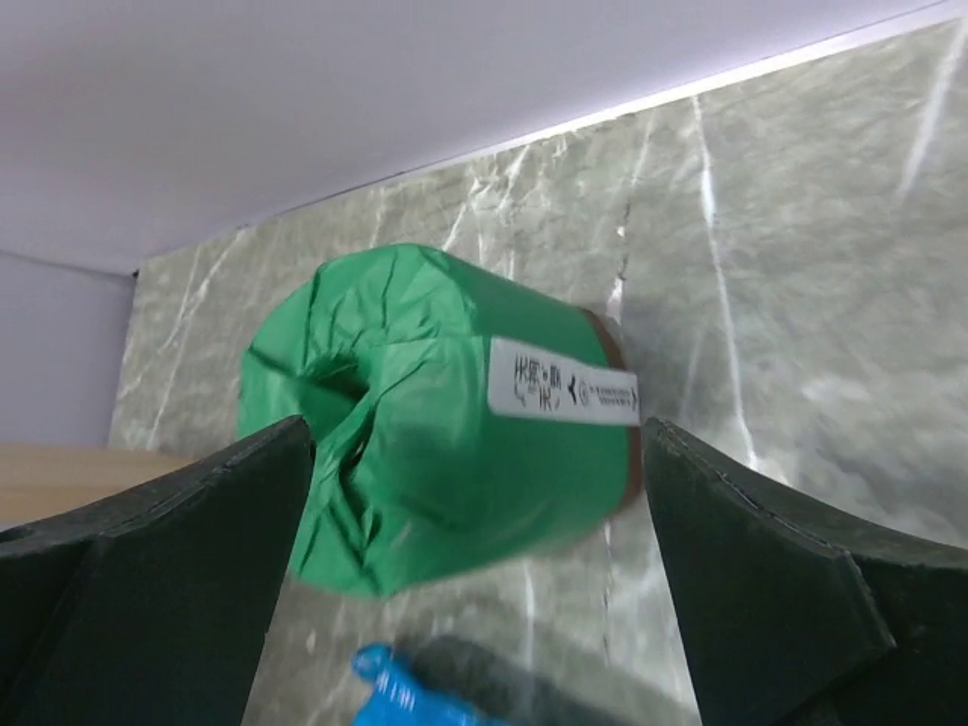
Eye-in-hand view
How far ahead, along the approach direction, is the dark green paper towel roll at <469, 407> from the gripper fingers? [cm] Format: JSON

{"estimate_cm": 0.7}

